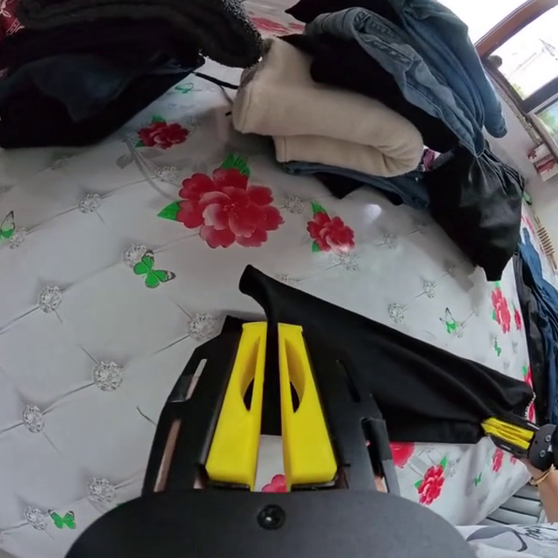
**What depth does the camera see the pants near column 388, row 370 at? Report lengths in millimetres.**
The pants near column 388, row 370 sits about 319 mm away.

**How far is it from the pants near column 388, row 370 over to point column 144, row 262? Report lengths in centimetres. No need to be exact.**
roughly 35 cm

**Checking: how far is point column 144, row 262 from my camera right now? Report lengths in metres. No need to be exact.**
Close to 0.26 m.

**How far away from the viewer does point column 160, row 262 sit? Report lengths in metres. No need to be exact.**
Maybe 0.27 m.

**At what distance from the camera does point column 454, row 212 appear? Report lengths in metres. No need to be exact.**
Roughly 0.42 m.

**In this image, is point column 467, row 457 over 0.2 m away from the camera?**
Yes.

